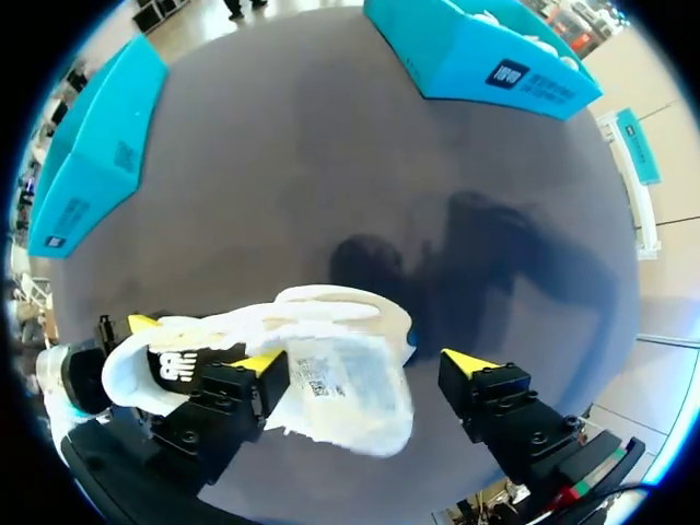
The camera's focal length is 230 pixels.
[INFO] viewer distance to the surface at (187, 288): 19.6 centimeters.
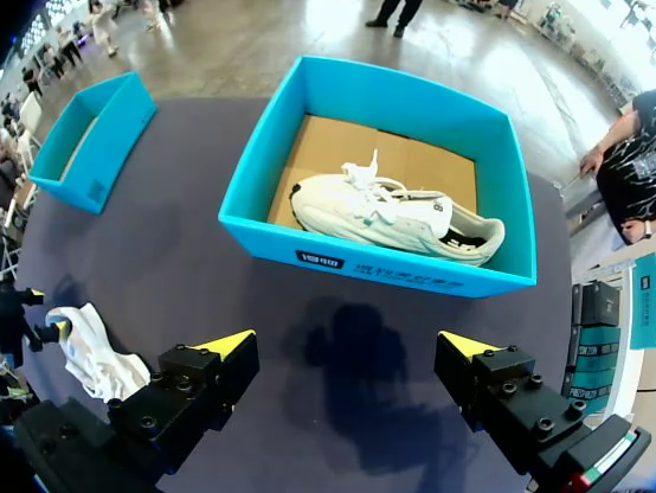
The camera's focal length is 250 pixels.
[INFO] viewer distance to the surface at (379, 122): 41.5 centimeters.
